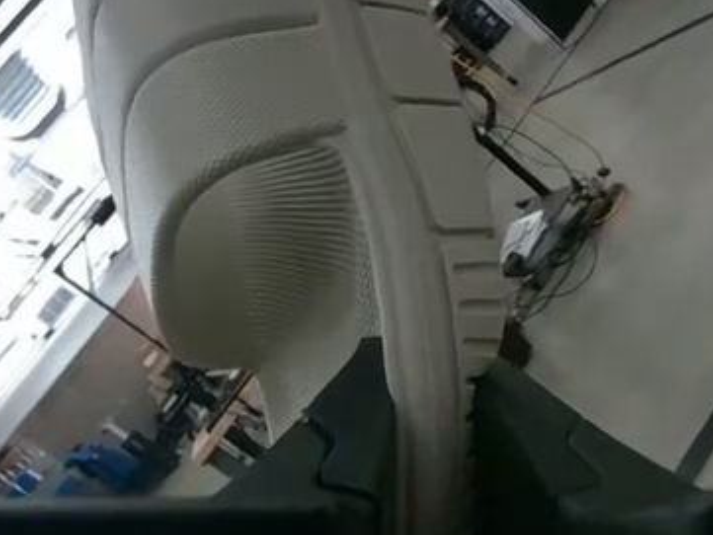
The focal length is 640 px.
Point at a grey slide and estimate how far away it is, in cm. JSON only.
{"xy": [291, 151], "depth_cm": 9.4}
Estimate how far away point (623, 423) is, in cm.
193.8
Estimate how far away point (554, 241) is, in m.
2.981
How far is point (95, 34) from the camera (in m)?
0.110
